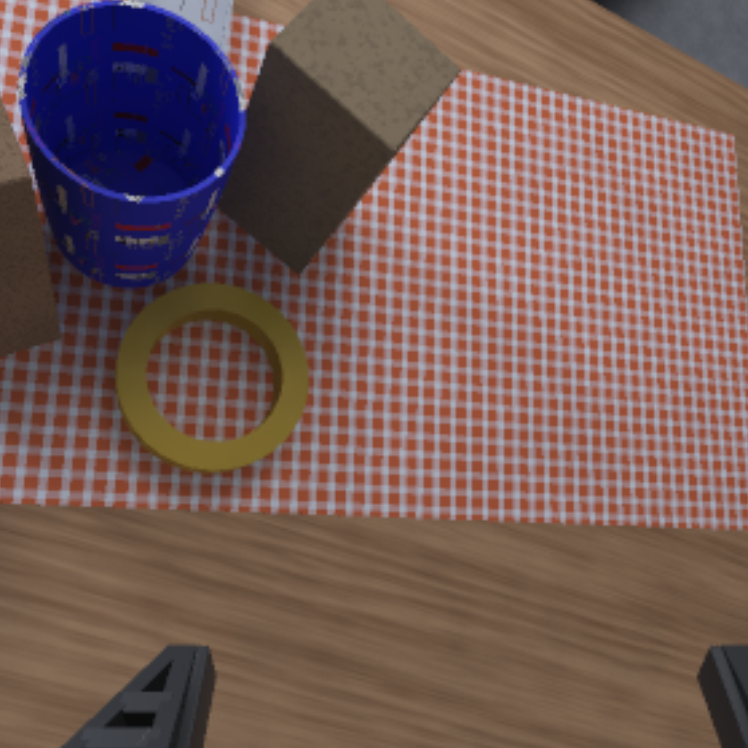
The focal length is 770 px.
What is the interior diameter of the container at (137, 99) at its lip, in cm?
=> 9
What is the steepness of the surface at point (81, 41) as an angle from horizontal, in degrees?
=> 90
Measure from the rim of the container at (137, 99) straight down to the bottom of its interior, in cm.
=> 13
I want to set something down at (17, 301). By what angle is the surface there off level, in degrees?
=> 90
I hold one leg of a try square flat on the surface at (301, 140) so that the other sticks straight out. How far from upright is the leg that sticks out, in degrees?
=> 90
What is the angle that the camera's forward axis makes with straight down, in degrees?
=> 23
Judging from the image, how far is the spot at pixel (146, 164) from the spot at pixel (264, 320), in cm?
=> 12
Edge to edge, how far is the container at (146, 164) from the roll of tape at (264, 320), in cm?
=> 1
